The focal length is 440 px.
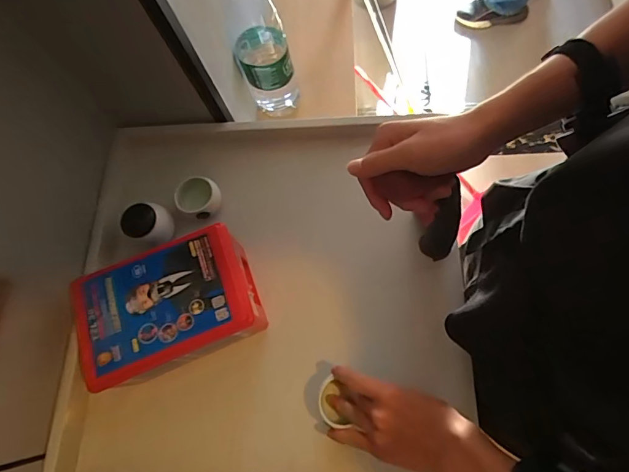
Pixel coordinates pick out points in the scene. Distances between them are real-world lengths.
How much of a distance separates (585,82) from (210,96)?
48.5cm

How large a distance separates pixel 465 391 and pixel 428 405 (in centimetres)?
37.7

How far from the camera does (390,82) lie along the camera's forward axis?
161.0 cm

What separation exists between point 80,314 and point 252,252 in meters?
0.302

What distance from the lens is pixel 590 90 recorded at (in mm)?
362

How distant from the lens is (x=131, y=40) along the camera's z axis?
525 millimetres

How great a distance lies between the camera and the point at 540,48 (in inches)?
73.53

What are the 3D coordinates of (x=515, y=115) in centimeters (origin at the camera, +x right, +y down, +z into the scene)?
(18.0, -10.8, 36.4)

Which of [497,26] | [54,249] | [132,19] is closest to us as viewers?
[132,19]

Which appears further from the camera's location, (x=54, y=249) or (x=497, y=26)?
(x=497, y=26)

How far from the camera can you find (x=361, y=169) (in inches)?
15.00

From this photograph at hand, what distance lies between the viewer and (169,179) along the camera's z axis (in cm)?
73.4

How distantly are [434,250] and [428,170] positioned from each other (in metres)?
0.234

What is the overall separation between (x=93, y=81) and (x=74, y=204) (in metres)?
0.256

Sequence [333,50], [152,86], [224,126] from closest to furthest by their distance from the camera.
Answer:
[152,86] < [224,126] < [333,50]

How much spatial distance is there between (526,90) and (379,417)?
34.9cm

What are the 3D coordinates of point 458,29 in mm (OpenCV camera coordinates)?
(591, -849, 1666)

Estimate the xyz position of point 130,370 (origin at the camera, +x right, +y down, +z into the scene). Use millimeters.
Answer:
(-202, 148, 529)

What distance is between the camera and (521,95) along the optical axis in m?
0.358

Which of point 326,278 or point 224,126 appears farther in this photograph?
point 326,278

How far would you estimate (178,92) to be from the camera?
61.9cm

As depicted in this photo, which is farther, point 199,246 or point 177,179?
point 177,179

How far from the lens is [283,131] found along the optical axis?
2.207ft
